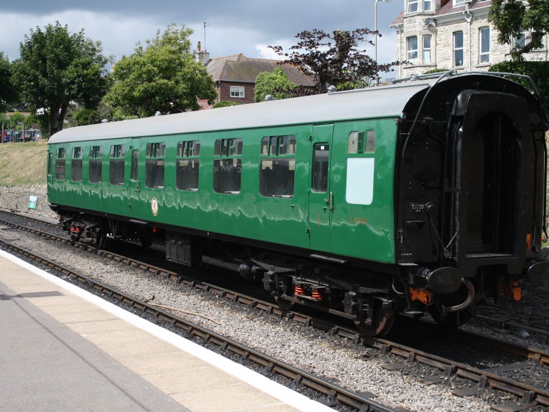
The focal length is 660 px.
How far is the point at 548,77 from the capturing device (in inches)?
793

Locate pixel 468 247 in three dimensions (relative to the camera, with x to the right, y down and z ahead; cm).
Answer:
(253, 55, 867)

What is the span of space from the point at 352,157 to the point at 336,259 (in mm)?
1409

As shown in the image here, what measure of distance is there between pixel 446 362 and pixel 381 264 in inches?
55.4

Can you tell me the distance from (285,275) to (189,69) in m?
30.3

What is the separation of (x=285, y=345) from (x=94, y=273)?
24.3 feet

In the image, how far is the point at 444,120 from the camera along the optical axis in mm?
8390

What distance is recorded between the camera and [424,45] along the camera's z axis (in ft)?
125

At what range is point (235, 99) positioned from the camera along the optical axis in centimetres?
6286

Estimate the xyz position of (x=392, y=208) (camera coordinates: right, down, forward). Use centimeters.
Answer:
(142, 3, 797)

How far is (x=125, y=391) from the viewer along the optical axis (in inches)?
263

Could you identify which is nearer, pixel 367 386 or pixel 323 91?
pixel 367 386

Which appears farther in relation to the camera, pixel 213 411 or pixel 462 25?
pixel 462 25

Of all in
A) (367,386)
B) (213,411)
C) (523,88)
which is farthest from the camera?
(523,88)

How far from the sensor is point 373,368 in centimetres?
818

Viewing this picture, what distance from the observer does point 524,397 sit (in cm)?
689

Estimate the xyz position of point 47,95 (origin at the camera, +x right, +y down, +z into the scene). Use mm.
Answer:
(-18902, -9174, 55190)

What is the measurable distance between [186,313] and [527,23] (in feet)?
45.3

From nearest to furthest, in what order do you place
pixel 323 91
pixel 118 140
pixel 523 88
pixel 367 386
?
pixel 367 386
pixel 523 88
pixel 118 140
pixel 323 91

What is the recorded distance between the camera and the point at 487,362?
27.7 ft

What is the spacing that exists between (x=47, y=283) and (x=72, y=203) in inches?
242

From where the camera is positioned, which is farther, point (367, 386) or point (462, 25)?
point (462, 25)

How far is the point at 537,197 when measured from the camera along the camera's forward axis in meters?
9.05
